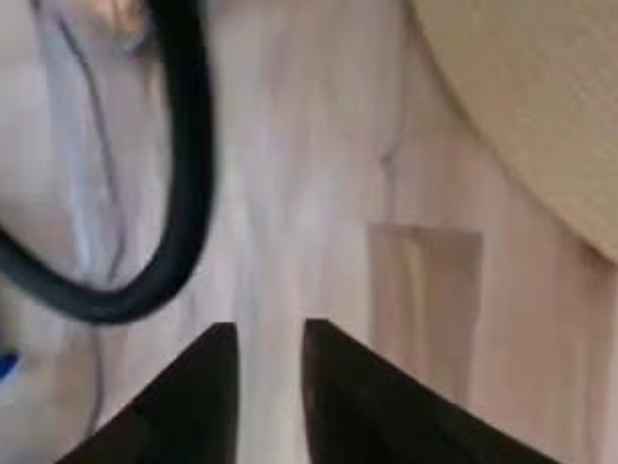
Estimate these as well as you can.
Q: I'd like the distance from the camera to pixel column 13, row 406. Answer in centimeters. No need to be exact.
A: 26
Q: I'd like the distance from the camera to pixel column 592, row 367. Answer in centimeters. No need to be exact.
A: 23
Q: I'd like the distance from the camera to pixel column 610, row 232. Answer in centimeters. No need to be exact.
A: 23
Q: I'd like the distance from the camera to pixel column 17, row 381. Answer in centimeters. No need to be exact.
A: 26
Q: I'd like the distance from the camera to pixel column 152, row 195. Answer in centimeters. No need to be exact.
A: 26
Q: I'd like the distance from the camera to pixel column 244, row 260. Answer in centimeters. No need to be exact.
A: 25
